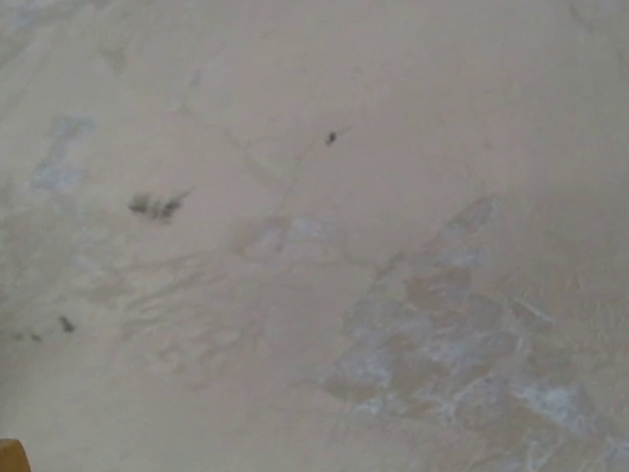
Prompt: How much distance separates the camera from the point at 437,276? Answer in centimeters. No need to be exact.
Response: 26cm

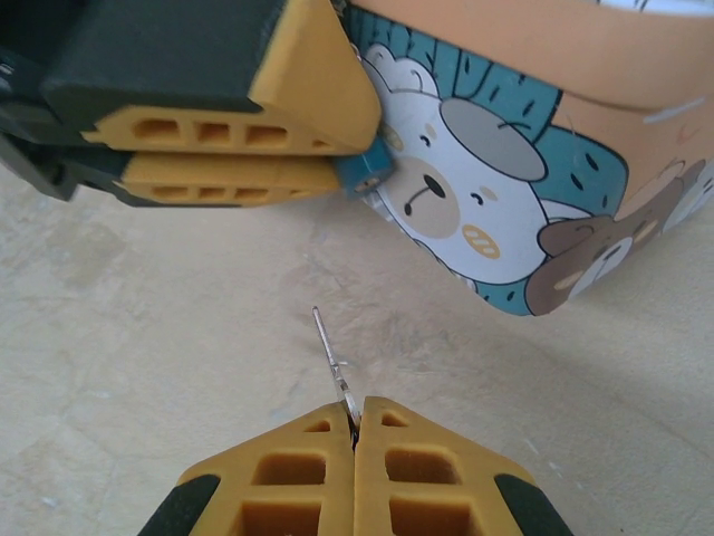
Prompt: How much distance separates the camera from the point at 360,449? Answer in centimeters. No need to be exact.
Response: 7cm

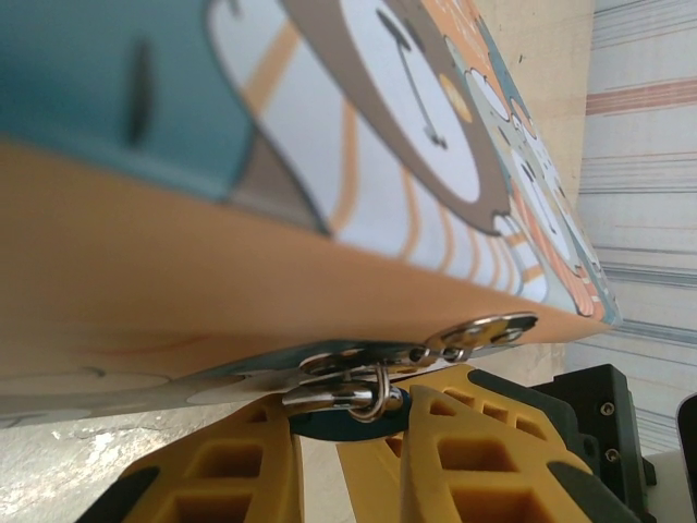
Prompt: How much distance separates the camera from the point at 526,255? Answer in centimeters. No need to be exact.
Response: 7cm

